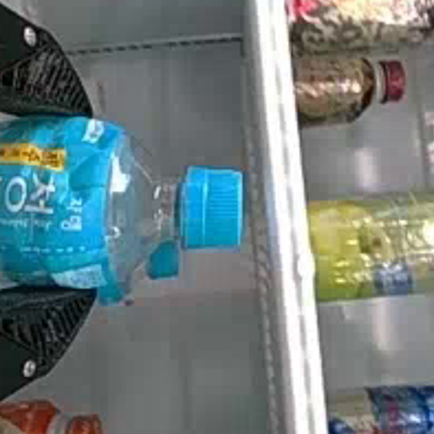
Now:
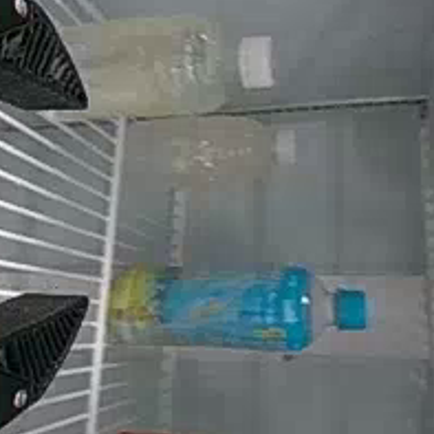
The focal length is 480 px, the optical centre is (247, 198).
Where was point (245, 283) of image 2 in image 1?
hidden
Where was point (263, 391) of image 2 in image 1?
[104, 336]
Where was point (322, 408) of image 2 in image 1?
[162, 344]
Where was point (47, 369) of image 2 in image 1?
on the gripper
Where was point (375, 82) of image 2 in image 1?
[190, 20]
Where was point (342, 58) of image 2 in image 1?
out of view
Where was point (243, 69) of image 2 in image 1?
hidden
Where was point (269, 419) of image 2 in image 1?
[112, 362]
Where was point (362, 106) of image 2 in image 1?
[183, 44]
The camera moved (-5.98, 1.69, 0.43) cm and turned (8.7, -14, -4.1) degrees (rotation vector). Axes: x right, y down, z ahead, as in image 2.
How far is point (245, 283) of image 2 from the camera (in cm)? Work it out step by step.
Match in image 1: hidden, so can't triangulate
Depth by eye ~ 36.5 cm
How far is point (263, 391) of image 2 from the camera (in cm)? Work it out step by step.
Match in image 1: (104, 336)
Lens distortion: small
Without the rotation = (104, 336) rotated by (-8.7, 14, 4.1) degrees = (209, 404)
Disparity in x = 209 - 263 = -54 px
Pixels from centre = 209 - 247 = -38 px
Depth = (focal length * move right - pixels from centre * move ahead) / disparity = (480 * (-5.98) - (-38) * 0.43) / (-54) = (-2870.4 - (-16.34)) / (-54) = -2854.06 / (-54) = 52.9 cm
